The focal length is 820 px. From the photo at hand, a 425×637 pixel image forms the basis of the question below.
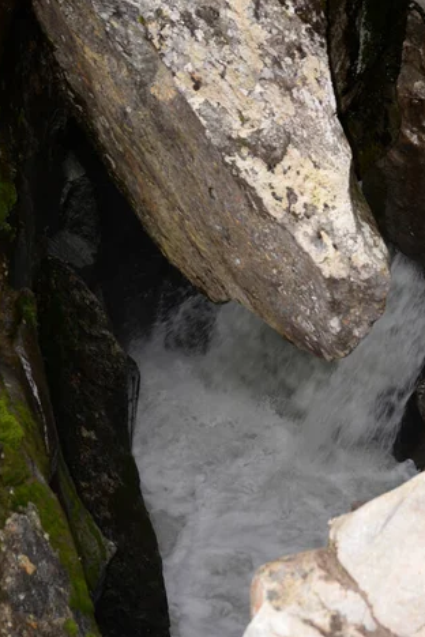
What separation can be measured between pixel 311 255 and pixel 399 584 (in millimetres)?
2511

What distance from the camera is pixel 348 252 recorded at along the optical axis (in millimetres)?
5605

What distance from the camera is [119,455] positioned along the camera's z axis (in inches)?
299

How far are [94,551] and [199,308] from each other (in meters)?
5.25

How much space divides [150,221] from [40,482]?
9.14 feet

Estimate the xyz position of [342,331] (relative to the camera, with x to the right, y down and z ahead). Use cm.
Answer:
(92, 9, 581)

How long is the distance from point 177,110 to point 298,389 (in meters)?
5.61

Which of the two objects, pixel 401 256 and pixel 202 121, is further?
pixel 401 256

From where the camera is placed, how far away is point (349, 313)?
18.9 ft

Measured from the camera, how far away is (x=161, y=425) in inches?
417

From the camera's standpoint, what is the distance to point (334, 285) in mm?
5639

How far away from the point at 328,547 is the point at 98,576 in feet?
8.88

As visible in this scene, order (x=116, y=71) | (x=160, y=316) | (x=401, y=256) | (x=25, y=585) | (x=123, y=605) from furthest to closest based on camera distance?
(x=160, y=316), (x=401, y=256), (x=123, y=605), (x=116, y=71), (x=25, y=585)

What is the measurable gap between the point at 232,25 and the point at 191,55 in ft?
1.08

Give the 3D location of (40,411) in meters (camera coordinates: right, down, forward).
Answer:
(-1.32, 0.71, 6.31)

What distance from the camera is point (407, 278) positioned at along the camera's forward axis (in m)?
9.44

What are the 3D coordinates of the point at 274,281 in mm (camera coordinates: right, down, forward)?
(456, -275, 6063)

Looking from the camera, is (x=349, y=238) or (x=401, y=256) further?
(x=401, y=256)

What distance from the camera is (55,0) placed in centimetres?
607

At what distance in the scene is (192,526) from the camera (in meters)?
9.53

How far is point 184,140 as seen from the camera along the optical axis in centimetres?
590

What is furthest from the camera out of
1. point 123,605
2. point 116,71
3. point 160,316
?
point 160,316

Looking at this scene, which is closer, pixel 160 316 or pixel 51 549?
pixel 51 549
